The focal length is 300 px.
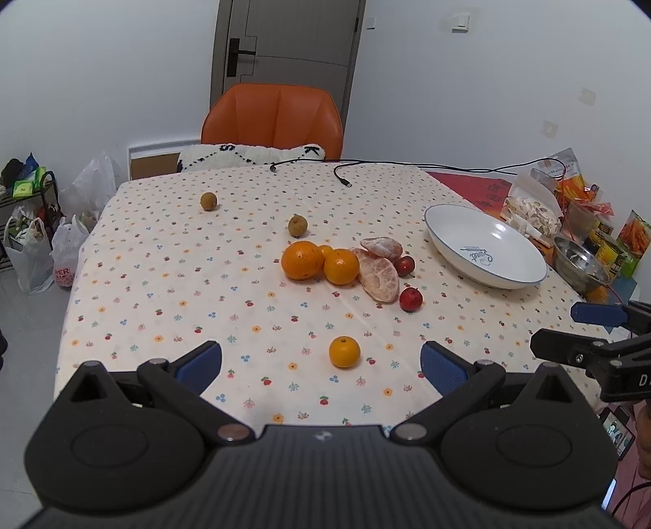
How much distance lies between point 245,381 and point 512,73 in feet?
4.17

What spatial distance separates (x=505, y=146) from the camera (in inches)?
36.57

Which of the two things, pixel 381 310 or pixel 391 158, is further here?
pixel 391 158

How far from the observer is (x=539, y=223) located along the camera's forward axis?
520mm

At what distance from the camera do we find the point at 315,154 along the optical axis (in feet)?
3.04

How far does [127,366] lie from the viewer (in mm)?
206

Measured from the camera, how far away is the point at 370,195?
54.5 centimetres

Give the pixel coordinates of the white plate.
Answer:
(443,240)

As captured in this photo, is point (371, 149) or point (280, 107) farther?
point (371, 149)

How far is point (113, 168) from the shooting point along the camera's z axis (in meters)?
1.26

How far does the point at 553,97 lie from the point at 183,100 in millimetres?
1770

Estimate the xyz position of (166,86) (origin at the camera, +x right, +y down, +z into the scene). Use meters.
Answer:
(-0.869, -1.030, 1.281)

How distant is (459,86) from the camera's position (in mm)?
1036

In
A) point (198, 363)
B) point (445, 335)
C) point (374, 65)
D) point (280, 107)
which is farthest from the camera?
point (374, 65)

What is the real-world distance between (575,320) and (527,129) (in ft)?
3.18

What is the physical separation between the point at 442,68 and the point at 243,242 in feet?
4.30

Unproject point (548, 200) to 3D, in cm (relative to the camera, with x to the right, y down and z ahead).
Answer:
(47.9, -15.2, 49.9)

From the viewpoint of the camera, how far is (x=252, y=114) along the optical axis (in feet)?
3.08
